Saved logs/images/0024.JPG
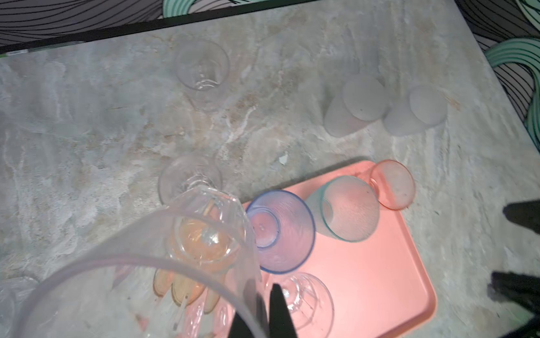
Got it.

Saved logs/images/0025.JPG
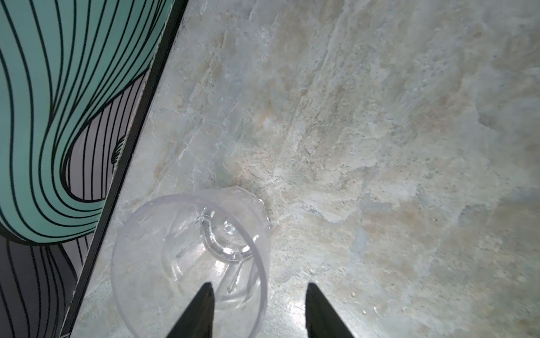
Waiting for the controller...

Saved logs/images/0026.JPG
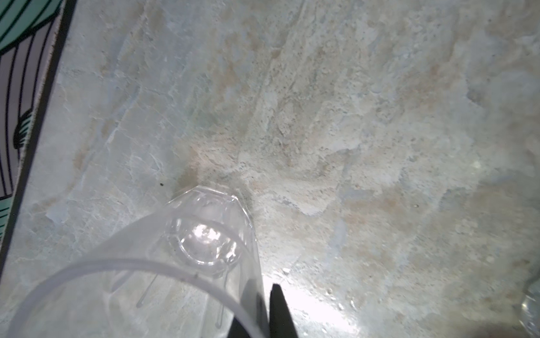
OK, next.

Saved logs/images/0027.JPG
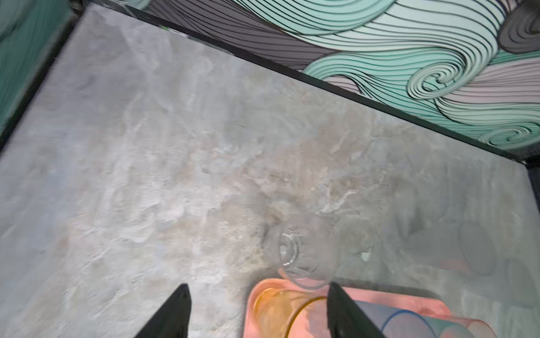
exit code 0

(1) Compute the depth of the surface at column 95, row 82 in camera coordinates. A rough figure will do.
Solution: 329 mm
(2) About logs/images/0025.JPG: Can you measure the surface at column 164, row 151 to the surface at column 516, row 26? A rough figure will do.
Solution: 284 mm
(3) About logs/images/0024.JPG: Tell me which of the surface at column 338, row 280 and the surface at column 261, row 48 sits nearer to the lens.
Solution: The surface at column 338, row 280
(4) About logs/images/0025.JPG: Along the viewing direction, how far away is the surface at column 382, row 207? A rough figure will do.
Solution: 179 mm
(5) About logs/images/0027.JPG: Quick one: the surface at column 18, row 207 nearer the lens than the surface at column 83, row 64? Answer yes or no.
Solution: Yes
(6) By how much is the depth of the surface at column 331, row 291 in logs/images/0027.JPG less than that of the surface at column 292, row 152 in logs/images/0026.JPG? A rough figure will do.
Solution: 58 mm
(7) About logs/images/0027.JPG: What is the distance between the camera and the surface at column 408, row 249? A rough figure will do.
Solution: 440 mm
